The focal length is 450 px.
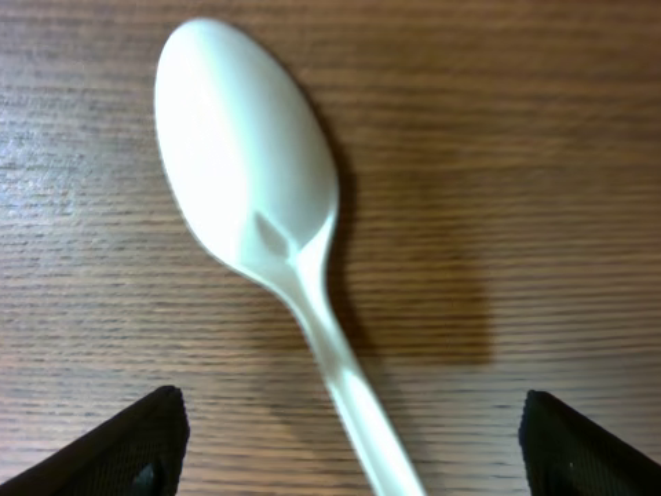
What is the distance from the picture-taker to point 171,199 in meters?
0.11

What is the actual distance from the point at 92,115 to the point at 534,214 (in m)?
0.11

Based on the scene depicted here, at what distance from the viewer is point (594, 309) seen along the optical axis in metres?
0.11

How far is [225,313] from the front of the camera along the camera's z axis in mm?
114

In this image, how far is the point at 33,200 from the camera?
0.11 metres

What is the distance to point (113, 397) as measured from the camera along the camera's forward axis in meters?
0.12

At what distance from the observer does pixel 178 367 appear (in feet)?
0.38

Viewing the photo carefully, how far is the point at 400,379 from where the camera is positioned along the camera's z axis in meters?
0.11

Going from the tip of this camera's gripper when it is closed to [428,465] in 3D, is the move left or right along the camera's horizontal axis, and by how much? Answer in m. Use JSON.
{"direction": "right", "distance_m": 0.021}

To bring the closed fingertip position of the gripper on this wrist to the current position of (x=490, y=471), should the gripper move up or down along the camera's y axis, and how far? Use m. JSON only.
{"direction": "down", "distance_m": 0.025}

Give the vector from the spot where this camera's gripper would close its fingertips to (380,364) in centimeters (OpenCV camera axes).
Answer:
(0.8, -0.5, 1.8)

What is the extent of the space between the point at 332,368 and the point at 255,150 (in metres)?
0.06

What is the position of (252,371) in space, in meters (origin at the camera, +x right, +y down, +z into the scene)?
(-0.020, 0.032, 0.116)

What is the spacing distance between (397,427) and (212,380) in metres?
0.05

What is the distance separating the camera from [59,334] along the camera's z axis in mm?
118

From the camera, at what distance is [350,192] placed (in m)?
0.11

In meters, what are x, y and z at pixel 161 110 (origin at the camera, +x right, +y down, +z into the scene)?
(-0.038, -0.031, 0.103)

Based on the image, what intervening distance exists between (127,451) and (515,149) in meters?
0.10

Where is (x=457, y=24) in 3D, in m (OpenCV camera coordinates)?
(0.028, -0.050, 0.098)

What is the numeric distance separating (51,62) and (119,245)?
0.147 ft

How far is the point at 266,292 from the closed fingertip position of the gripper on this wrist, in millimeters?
35

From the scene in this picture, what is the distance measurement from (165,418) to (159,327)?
3.3 centimetres
